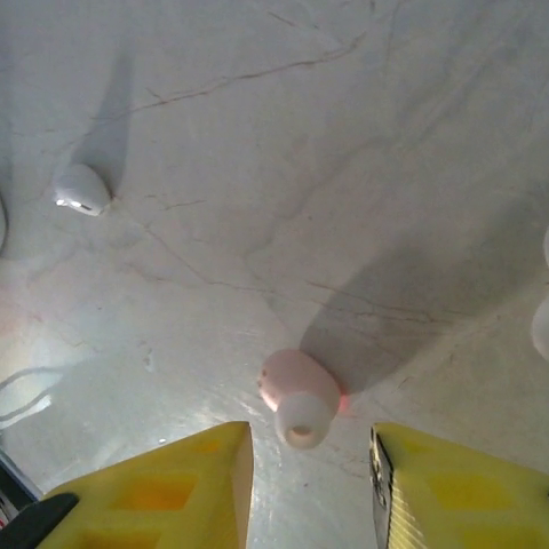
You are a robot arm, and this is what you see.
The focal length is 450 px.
### Depth check: is the small white earbud at pixel 81,189 closer to or farther from the camera than the loose pink earbud at pixel 301,400 is? Answer closer or farther.
farther

### In which vertical direction, as seen in the image, should the gripper move to get farther from the small white earbud at pixel 81,189?
down

### In the image, should the loose pink earbud at pixel 301,400 move up or down to reach the small white earbud at pixel 81,189?
up

